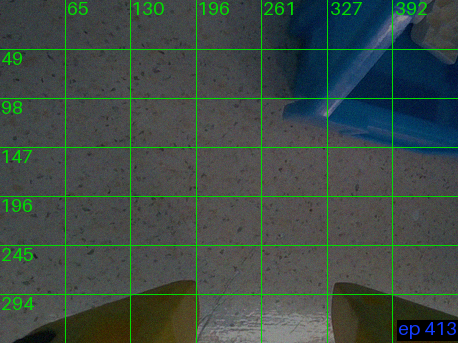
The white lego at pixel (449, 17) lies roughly 24 centimetres from the fingertips.
